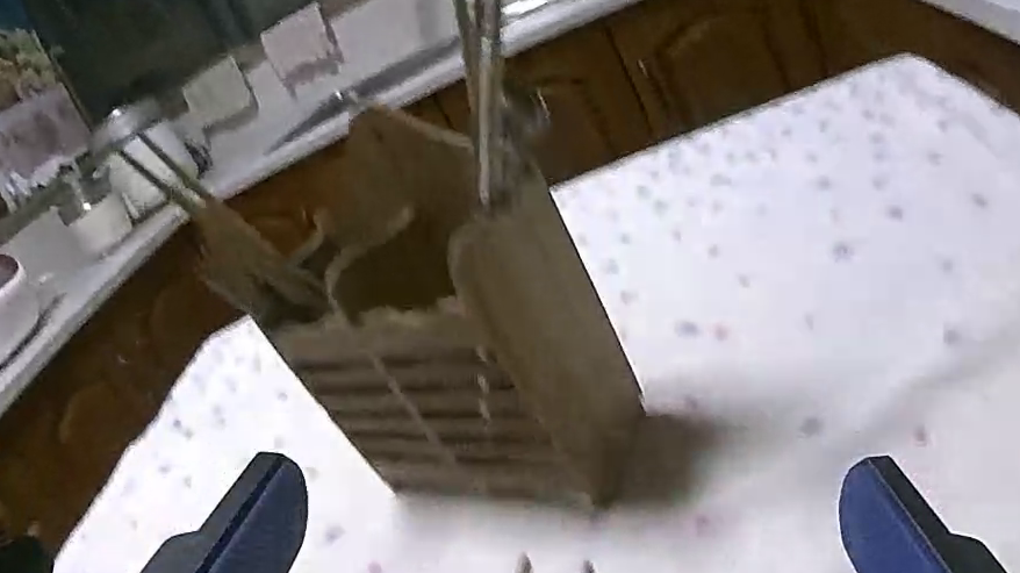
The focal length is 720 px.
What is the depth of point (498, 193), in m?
0.274
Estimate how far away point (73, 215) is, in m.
1.487
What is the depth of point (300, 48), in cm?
183.6
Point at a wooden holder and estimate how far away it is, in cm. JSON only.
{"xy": [466, 357], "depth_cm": 27.3}
